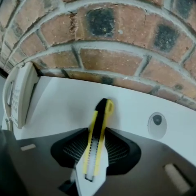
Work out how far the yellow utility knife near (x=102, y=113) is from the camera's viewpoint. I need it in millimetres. 113 millimetres.
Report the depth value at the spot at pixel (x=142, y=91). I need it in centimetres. 14.6 centimetres.
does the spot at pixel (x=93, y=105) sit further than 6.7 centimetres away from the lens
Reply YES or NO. YES.
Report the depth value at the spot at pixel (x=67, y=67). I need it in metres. 0.137 metres.
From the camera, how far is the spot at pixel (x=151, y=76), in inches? 3.8 inches.
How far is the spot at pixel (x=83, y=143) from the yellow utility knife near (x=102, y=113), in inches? 2.3 inches.
